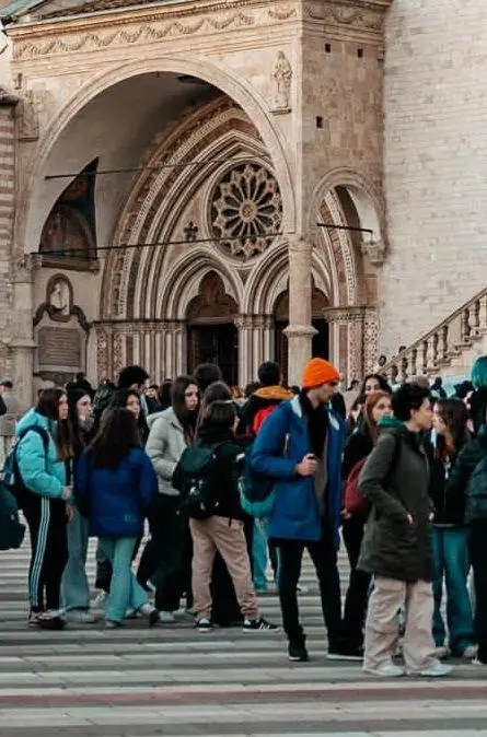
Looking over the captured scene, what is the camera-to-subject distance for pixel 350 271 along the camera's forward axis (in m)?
39.3

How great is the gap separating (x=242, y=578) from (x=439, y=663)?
2.74m

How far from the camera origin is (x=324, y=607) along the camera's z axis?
15.8m

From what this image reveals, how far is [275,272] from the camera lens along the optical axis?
136 feet

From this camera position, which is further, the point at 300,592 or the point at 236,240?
the point at 236,240

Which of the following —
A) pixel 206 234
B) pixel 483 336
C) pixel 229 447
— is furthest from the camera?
pixel 206 234

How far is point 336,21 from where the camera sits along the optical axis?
37656 millimetres

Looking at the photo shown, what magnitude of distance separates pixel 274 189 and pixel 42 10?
4.82 m

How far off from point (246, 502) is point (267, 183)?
989 inches

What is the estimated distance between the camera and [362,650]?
52.4 ft

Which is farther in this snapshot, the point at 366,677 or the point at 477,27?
the point at 477,27

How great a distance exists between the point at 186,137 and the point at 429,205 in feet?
18.5

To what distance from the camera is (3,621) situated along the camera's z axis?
60.3 feet

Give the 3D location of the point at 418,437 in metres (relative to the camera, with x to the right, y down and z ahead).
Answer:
(1.04, 0.41, 15.34)

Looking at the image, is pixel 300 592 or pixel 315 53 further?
pixel 315 53

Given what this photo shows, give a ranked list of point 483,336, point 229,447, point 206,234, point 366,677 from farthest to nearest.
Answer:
1. point 206,234
2. point 483,336
3. point 229,447
4. point 366,677

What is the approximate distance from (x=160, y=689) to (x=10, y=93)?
2840cm

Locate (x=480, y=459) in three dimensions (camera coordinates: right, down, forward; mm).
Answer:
(1451, 559, 15758)

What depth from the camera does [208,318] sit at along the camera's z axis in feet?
140

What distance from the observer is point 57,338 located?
4291 cm

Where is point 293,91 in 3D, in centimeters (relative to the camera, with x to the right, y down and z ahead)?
(73, -401, 3725)

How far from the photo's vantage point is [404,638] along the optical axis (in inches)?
607

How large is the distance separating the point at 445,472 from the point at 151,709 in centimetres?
395
